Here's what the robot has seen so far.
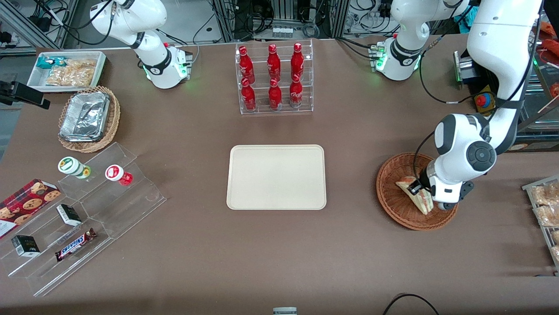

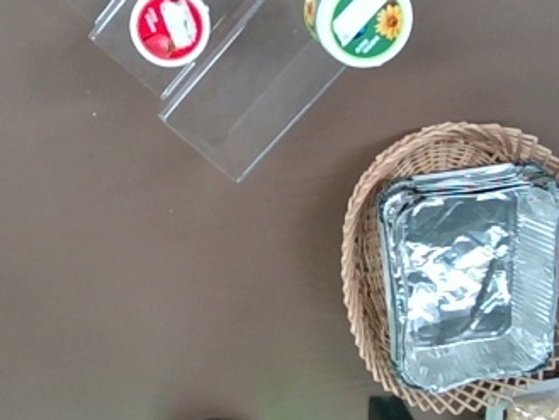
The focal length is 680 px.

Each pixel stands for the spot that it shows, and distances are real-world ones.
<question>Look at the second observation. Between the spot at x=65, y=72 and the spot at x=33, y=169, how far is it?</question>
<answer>9.8 cm.</answer>
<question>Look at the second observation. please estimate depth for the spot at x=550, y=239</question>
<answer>62.7 cm.</answer>
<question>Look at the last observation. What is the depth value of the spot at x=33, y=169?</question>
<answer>61.4 cm.</answer>
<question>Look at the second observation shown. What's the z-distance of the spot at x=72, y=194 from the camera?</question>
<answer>62.8 cm.</answer>
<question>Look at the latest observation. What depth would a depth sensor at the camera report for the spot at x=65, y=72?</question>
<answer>58.6 cm.</answer>
